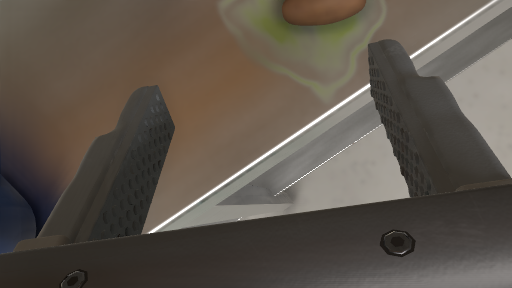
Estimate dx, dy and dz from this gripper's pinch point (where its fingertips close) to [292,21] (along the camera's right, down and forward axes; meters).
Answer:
(0.017, -0.046, 0.071)

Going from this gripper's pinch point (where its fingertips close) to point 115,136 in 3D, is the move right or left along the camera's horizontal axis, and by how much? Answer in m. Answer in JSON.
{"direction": "left", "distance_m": 0.046}

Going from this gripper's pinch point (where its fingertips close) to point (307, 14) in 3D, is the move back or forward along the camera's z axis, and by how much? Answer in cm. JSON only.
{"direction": "forward", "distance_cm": 6.5}

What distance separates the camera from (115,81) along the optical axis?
9.86 inches

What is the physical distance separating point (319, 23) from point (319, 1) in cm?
1.3

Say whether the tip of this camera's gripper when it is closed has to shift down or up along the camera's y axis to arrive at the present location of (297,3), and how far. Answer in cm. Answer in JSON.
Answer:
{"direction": "up", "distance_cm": 5.3}

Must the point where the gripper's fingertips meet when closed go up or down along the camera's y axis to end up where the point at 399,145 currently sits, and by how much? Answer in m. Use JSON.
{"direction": "down", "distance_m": 0.021}

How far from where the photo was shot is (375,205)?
0.213 ft

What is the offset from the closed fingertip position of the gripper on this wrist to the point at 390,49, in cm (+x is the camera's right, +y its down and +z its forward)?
(3.9, -1.0, -2.1)

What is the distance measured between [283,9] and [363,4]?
0.138 ft

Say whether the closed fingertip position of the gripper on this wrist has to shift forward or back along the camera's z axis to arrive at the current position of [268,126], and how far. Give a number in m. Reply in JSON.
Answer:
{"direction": "forward", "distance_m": 0.078}

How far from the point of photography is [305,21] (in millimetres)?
220

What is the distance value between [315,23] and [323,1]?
13 millimetres

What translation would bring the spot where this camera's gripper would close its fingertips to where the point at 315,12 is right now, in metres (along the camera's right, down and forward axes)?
(0.028, -0.048, 0.064)

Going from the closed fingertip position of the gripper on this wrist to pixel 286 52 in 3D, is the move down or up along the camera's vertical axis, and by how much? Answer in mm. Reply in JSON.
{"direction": "up", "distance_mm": 31}

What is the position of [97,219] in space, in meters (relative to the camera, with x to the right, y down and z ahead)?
(-0.038, 0.018, 0.098)

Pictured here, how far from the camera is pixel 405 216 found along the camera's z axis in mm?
62

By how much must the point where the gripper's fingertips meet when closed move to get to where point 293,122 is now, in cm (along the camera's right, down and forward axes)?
(1.8, 0.9, 7.6)

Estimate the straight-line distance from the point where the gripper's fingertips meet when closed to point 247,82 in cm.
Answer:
8.6

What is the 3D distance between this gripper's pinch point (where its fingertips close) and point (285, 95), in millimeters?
81
